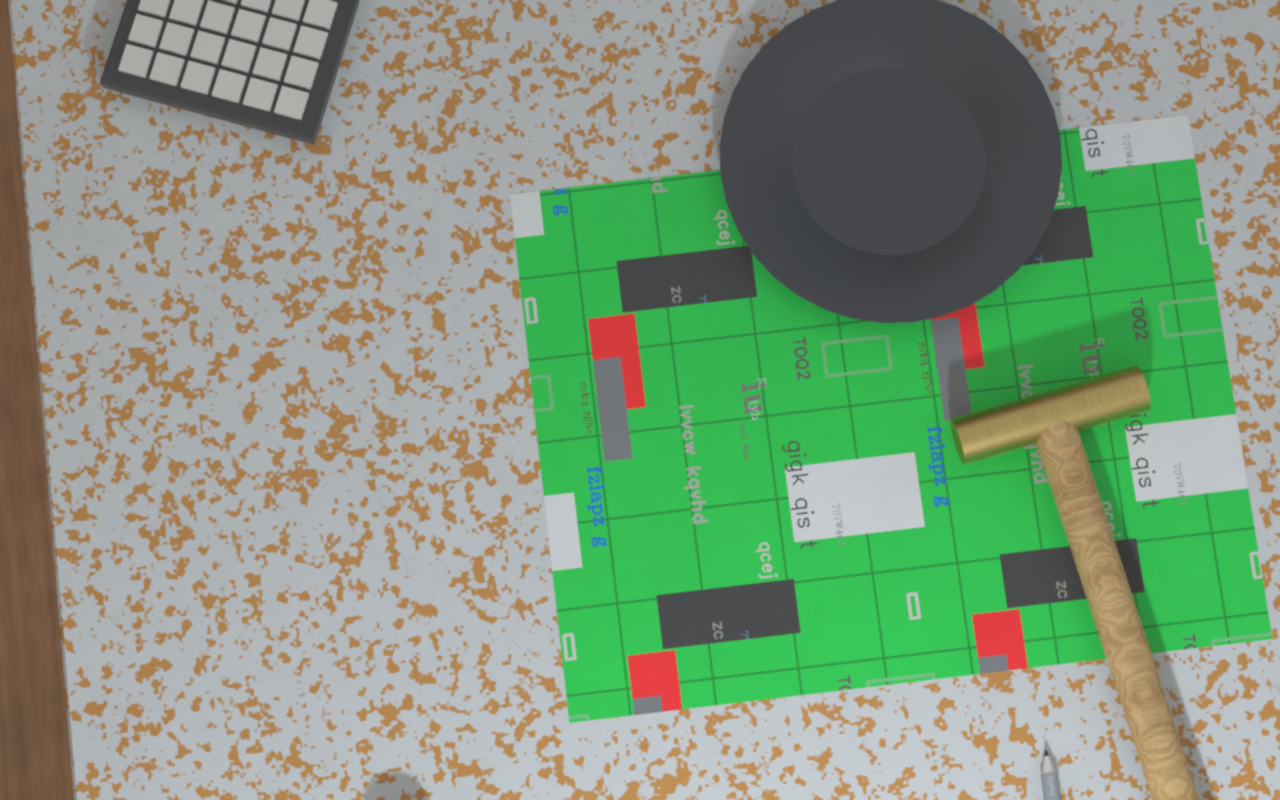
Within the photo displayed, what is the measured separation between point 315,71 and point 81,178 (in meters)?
0.151

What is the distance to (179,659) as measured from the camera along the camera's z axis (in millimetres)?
1580

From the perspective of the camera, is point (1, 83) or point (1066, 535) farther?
point (1, 83)

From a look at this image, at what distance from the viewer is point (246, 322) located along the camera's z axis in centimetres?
161.6

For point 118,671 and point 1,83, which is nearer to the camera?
point 118,671

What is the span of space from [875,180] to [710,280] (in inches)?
4.42

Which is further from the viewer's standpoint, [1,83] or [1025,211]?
[1,83]

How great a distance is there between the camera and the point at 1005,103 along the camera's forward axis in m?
1.624

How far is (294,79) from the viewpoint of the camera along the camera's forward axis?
1.626 meters

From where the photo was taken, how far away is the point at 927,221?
161.9 cm

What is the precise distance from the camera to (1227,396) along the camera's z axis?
1.601 metres

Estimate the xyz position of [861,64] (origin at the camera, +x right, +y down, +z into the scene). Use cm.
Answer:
(12.9, -19.6, 163.5)

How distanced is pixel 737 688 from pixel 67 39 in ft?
1.797

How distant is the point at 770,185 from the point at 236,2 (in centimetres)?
33.0

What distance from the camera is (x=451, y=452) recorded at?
5.252 ft

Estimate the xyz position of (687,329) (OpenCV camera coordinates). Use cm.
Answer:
(2.7, -4.1, 161.2)

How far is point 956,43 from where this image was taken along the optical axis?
5.350 ft
